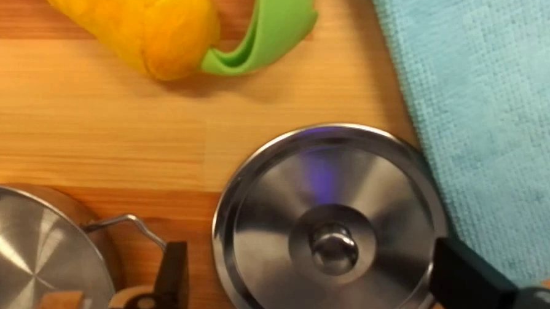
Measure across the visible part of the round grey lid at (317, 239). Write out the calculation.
Physical size ~ 9.5 cm
Edges: (214, 249), (448, 227)
Size in pixels = sqrt((448 - 214)**2 + (249 - 227)**2) = 235 px
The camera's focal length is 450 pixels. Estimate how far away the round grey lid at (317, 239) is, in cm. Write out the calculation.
Depth = focal length * physical size / size in pixels = 450 * 9.5 / 235 = 18.2 cm
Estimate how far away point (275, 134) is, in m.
0.183
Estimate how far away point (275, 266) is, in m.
0.194
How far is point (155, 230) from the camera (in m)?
0.200
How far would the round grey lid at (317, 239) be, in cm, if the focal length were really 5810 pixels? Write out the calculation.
Depth = focal length * physical size / size in pixels = 5810 * 9.5 / 235 = 234.9 cm
